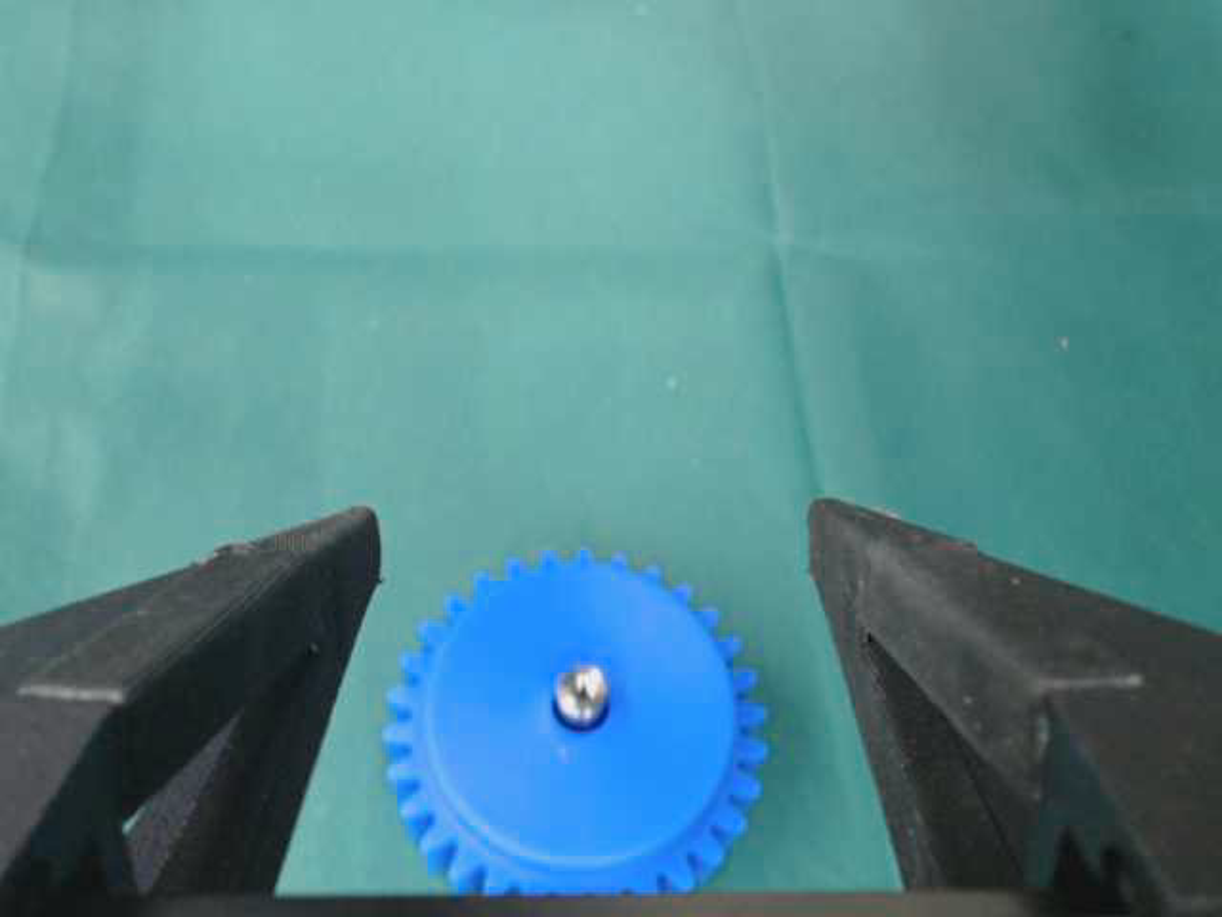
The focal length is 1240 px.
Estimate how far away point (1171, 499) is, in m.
0.370
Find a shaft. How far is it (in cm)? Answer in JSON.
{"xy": [583, 694], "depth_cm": 28.0}
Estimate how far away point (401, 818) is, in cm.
31.2
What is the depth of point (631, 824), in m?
0.273
